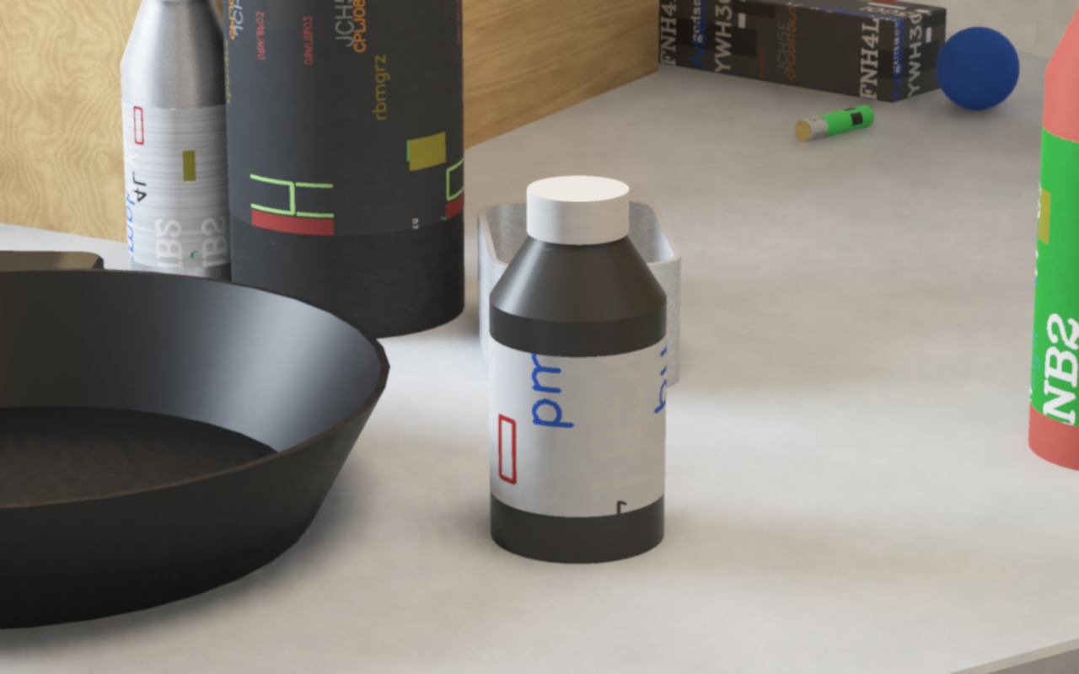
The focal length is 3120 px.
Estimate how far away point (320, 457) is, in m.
0.908
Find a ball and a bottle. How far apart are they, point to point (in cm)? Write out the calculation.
Ball: at (977, 68), depth ≈ 147.5 cm
Bottle: at (577, 382), depth ≈ 91.1 cm
Difference in the image plane ≈ 24.1 cm
Depth difference = 147.5 − 91.1 = 56.4 cm
Total distance = √(difference in the image plane² + depth difference²) = √(24.1² + 56.4²) = 61.3 cm
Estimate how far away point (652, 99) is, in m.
1.521
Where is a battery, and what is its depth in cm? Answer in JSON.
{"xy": [834, 123], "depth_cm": 144.1}
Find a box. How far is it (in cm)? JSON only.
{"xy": [809, 43], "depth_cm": 153.6}
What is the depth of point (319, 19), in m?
1.108
